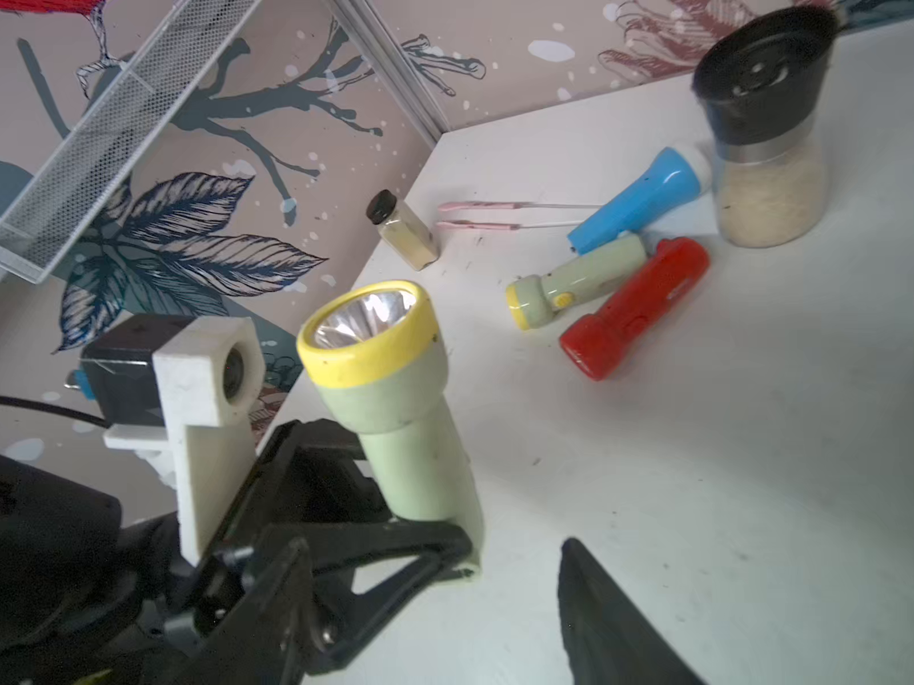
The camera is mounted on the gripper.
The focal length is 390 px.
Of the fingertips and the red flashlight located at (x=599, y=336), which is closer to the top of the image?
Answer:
The red flashlight located at (x=599, y=336).
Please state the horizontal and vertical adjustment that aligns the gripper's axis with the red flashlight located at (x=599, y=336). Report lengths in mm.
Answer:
124 mm right; 42 mm down.
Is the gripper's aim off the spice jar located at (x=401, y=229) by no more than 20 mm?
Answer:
No.
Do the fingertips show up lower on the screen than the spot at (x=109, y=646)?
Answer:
No.
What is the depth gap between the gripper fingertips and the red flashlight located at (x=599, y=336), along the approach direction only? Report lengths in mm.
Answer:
202 mm.
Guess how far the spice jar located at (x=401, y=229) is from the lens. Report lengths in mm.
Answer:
494 mm.
